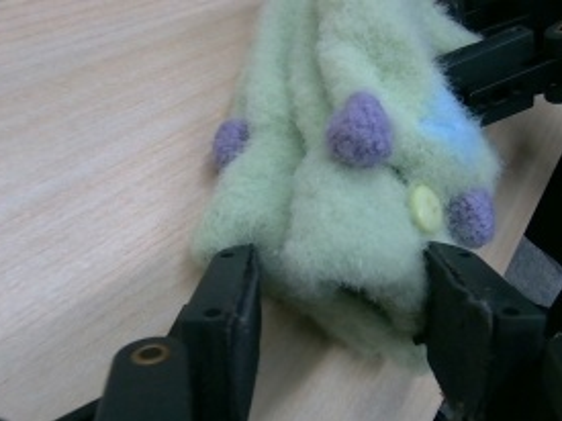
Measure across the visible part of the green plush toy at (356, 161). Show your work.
True size ≈ 7.5 cm
Opposite edges: (233, 114), (490, 213)
Size in the image = √((490 − 233)² + (213 − 114)²) = 275 px
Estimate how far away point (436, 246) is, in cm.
9.3
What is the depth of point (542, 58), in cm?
13.7
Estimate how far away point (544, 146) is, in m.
0.223
